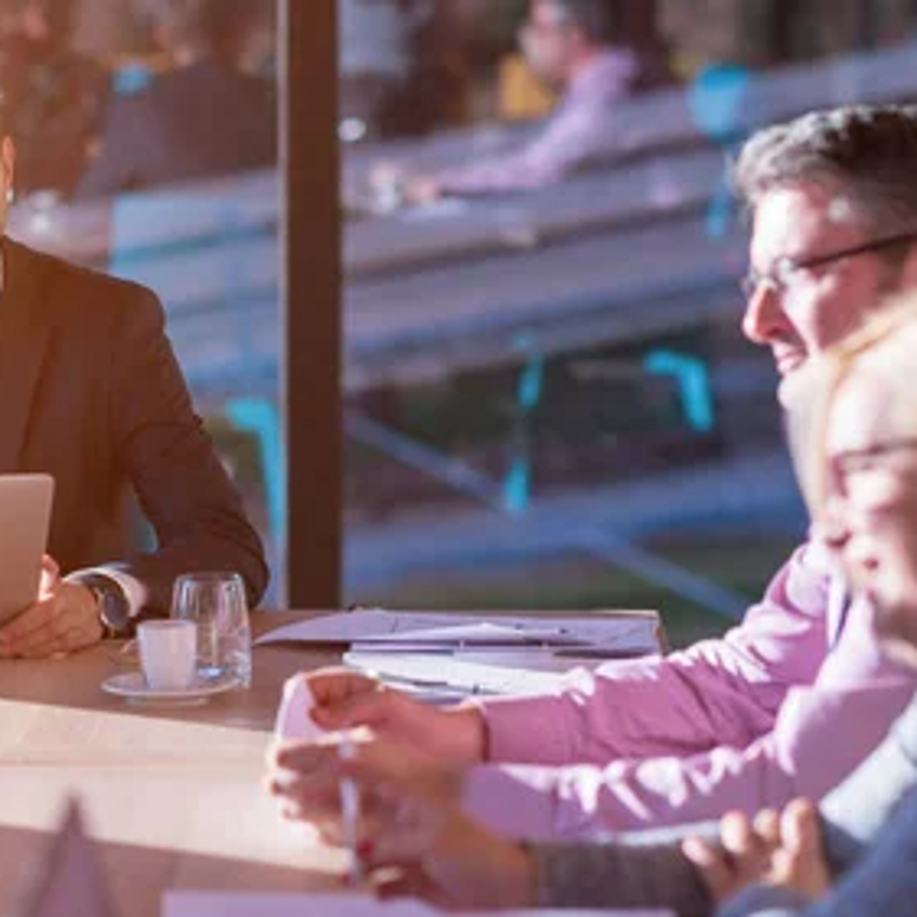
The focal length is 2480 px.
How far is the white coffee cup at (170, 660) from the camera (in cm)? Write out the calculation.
Edges: (166, 619), (166, 693)
True size ≈ 8.1 cm
Apparent size = 693 - 619 = 74 px
Depth = focal length * true size / apparent size = 2480 * 8.1 / 74 = 271.5 cm
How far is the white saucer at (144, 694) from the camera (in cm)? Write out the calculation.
Edges: (102, 682), (237, 689)
True size ≈ 14.8 cm
Apparent size = sqrt((237 - 102)^2 + (689 - 682)^2) = 135 px
Depth = focal length * true size / apparent size = 2480 * 14.8 / 135 = 271.9 cm
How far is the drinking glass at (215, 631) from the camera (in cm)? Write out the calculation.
Edges: (227, 572), (228, 686)
True size ≈ 12.9 cm
Apparent size = sqrt((228 - 227)^2 + (686 - 572)^2) = 114 px
Depth = focal length * true size / apparent size = 2480 * 12.9 / 114 = 280.6 cm
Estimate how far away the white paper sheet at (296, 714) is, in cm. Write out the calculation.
Edges: (299, 677), (299, 741)
True size ≈ 6.1 cm
Apparent size = 741 - 677 = 64 px
Depth = focal length * true size / apparent size = 2480 * 6.1 / 64 = 236.4 cm
